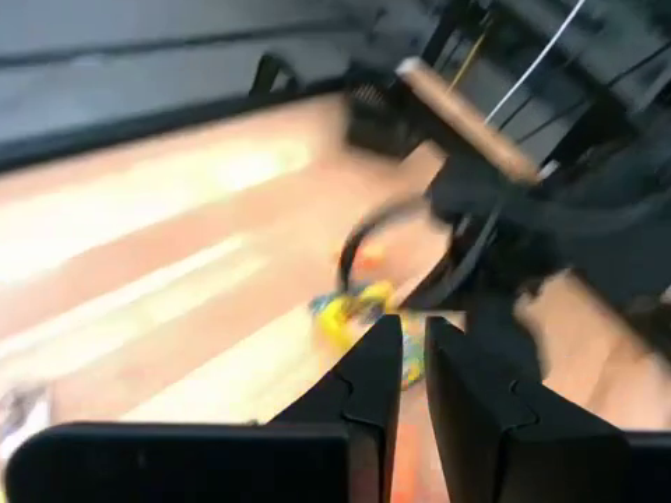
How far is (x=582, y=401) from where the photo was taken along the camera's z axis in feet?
1.61

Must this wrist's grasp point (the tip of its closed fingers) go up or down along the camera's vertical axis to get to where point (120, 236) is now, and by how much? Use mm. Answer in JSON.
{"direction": "up", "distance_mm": 33}

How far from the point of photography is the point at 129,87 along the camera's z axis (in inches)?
71.04

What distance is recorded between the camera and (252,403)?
0.37 m

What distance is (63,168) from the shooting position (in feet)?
1.43

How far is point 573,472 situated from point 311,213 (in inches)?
19.11

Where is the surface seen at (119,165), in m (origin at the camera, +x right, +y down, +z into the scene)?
(-0.213, -0.085, 0.463)

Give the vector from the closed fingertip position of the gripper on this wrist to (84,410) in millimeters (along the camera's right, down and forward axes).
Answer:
(-191, 90, 215)

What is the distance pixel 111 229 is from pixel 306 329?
19.6cm

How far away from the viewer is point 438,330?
0.311 ft

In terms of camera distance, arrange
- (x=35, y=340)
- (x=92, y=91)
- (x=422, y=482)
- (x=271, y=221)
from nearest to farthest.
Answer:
(x=35, y=340) → (x=422, y=482) → (x=271, y=221) → (x=92, y=91)

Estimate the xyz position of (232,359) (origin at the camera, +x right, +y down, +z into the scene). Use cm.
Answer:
(-8.5, 9.0, 38.2)

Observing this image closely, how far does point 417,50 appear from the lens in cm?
301.4

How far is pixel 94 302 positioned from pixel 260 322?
13.3cm

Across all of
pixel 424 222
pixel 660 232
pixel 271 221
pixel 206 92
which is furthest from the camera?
pixel 206 92

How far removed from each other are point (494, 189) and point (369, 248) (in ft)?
0.82

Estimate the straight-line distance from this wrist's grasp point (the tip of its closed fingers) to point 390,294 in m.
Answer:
0.38

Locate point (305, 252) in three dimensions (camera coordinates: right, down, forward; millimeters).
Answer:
(-31, 1, 481)

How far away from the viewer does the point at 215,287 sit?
16.45 inches

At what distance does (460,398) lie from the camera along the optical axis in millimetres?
73

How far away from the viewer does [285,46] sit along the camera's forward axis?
243.7cm

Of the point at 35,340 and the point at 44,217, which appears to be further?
the point at 44,217

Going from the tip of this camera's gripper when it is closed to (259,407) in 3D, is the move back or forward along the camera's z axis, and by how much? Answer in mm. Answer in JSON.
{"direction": "forward", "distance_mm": 257}

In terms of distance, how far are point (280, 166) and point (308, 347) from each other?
233 millimetres

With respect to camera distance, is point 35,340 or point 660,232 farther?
point 35,340

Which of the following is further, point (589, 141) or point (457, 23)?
point (457, 23)

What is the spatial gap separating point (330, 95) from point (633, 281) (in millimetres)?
557
